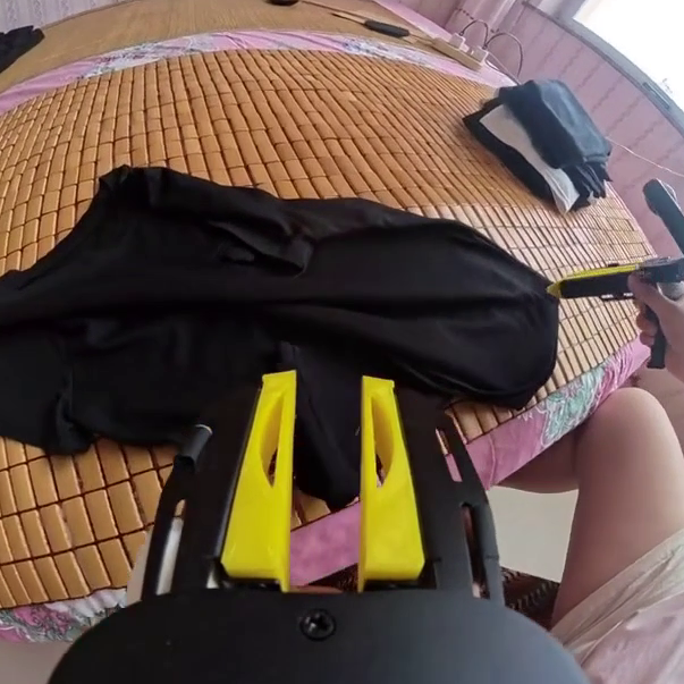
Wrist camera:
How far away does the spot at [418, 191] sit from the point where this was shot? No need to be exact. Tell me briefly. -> Seen from the camera, the spot at [418, 191] lies at a depth of 0.43 m.
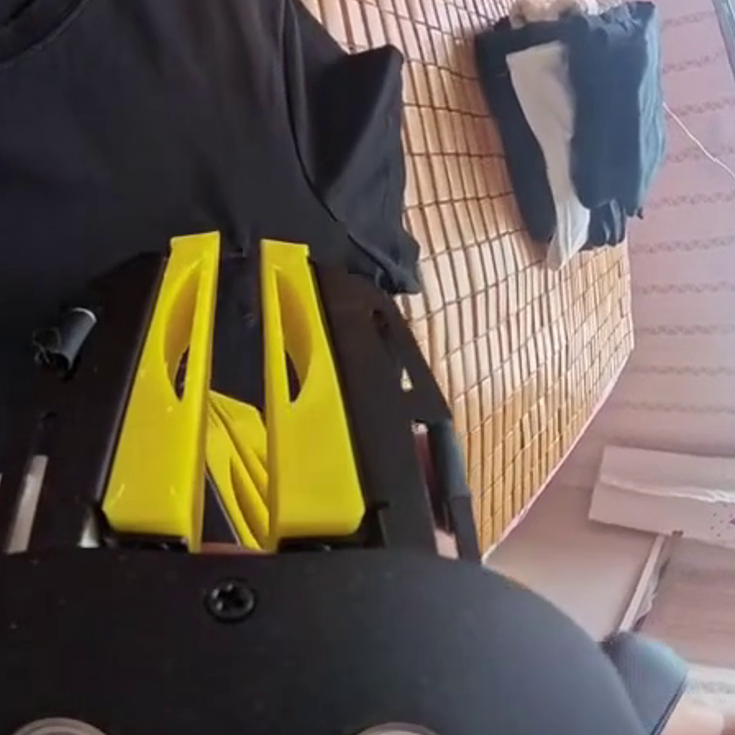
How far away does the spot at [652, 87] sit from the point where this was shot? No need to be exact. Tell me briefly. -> Seen from the camera, the spot at [652, 87] lies at a depth of 0.40 m.
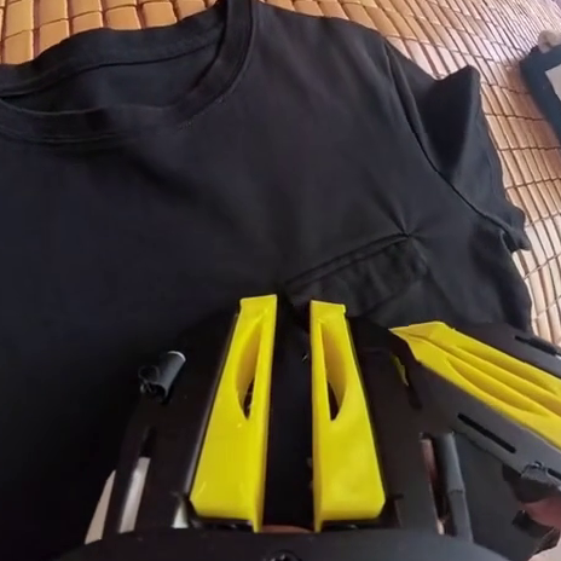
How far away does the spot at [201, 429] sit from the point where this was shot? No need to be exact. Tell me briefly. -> Seen from the camera, the spot at [201, 429] lies at a depth of 0.07 m.
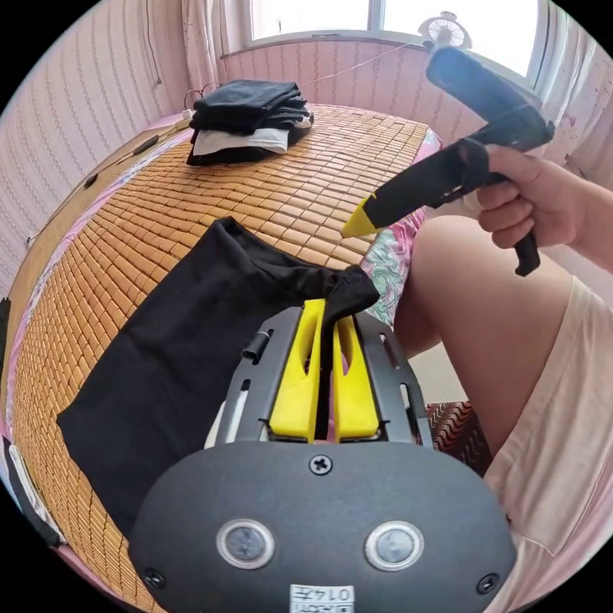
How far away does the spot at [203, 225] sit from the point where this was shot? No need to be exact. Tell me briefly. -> Seen from the camera, the spot at [203, 225] lies at a depth of 0.31 m.
